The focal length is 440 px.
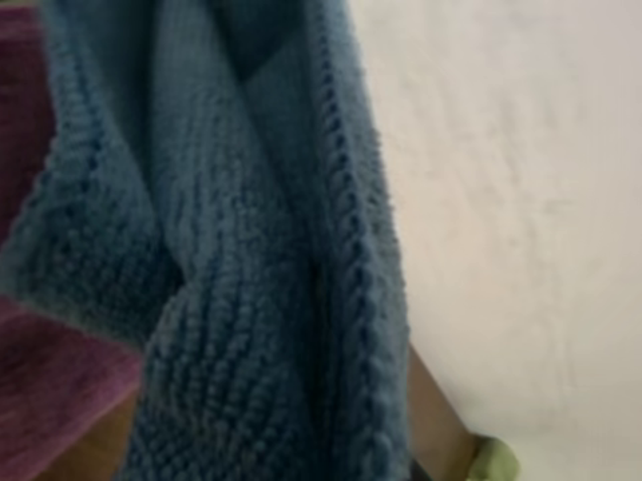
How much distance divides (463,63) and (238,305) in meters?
0.200

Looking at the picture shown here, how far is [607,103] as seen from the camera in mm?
205

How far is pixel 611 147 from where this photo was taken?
8.72 inches

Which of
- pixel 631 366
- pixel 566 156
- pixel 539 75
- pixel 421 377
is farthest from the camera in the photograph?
pixel 421 377

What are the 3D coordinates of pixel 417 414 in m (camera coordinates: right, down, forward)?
(0.120, 0.217, 0.536)

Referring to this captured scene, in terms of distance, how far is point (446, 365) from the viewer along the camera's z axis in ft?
1.756

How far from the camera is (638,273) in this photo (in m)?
0.282

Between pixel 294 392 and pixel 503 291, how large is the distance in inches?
13.21

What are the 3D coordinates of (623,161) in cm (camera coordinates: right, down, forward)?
(15.8, -4.2, 22.4)

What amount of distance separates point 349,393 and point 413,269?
1.117 ft

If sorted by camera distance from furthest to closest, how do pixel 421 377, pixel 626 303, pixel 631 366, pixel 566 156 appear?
pixel 421 377 → pixel 631 366 → pixel 626 303 → pixel 566 156

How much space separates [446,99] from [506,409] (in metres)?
0.490

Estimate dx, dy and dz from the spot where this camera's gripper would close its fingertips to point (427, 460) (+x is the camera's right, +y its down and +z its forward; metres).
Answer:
(0.140, 0.256, 0.472)

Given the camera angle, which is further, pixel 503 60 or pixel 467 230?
pixel 467 230

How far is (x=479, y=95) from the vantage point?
0.231m

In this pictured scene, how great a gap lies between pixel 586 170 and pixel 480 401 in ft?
1.465

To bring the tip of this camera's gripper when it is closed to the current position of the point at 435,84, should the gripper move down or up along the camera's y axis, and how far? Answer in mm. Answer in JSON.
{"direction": "up", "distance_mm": 119}

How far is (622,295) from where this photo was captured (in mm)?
304

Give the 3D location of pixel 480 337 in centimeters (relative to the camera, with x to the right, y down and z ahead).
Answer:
(16.4, 10.0, 44.5)

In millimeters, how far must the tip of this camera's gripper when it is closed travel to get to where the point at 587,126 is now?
205

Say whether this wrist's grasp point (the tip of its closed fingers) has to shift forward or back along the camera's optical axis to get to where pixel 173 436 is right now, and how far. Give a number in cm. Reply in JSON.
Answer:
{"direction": "back", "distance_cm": 2.6}

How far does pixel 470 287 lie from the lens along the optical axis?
1.250 ft

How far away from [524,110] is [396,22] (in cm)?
8.1

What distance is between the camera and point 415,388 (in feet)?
1.722

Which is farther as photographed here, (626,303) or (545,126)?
(626,303)

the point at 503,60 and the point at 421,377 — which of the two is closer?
the point at 503,60

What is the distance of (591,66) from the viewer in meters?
0.195
